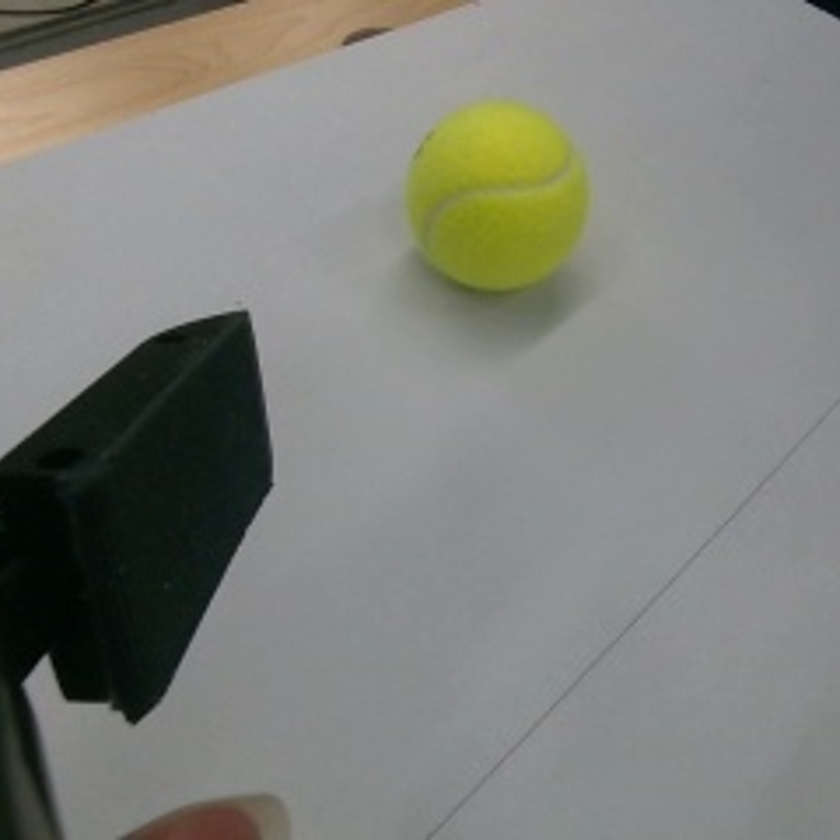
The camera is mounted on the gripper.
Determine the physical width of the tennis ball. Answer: Around 6.2 cm.
